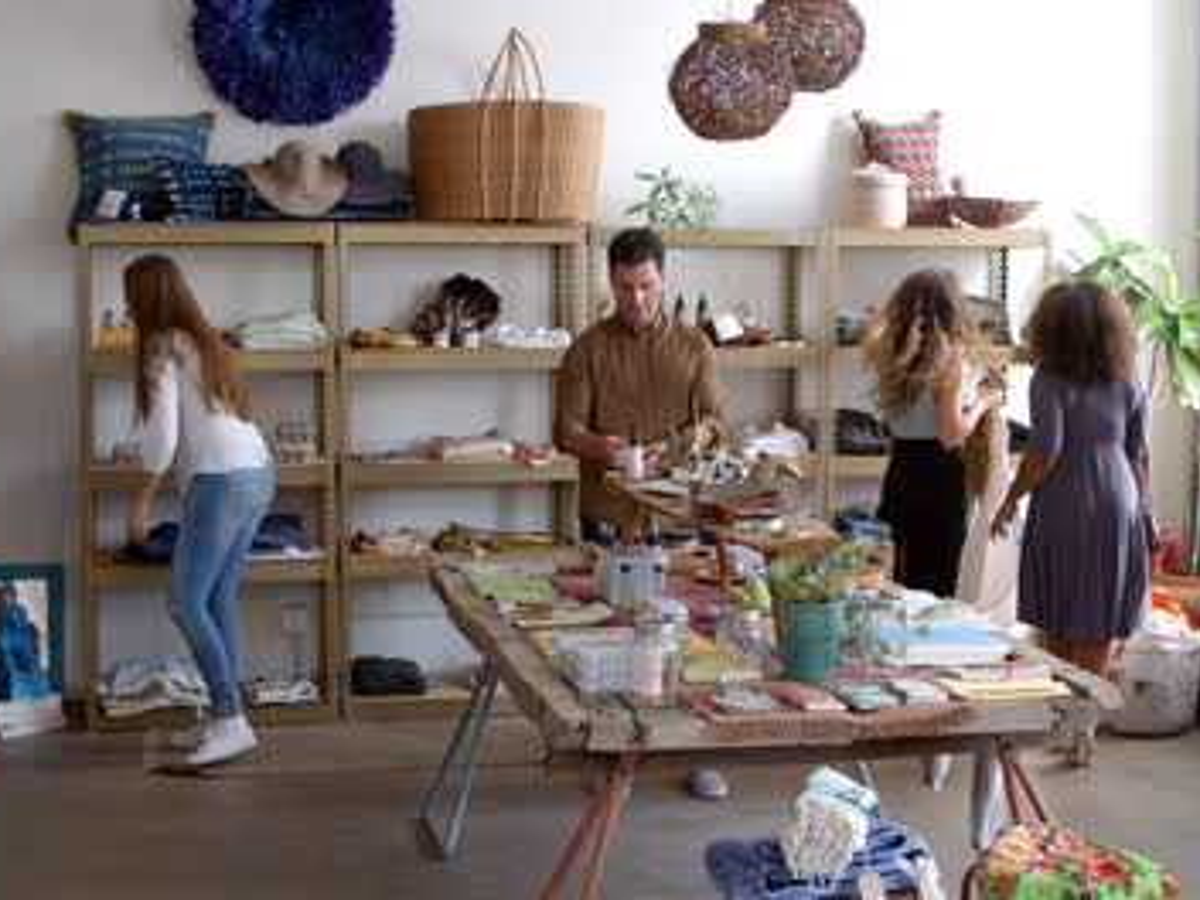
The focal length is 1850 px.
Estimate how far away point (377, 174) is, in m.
6.891
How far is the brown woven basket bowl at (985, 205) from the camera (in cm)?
718.0
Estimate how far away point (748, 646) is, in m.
3.797
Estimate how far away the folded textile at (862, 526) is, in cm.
719.9
